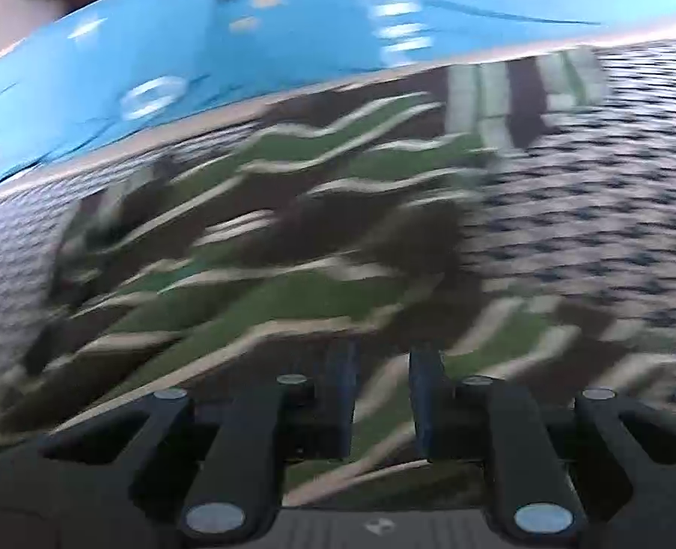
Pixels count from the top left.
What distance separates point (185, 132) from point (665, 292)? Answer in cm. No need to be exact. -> 49
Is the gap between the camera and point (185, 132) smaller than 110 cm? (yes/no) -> yes
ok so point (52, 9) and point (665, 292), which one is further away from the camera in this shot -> point (52, 9)
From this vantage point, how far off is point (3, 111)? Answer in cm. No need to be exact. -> 63
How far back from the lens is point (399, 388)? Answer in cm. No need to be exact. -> 24
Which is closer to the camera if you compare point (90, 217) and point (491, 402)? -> point (491, 402)
